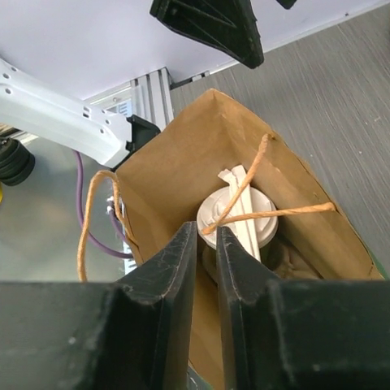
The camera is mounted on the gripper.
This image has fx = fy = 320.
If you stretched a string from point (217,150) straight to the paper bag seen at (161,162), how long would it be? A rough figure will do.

About 7 cm

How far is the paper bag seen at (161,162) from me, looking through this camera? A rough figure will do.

About 29 cm

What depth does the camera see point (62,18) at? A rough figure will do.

About 61 cm

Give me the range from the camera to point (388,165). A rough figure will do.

About 45 cm

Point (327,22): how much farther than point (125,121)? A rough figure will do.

About 23 cm

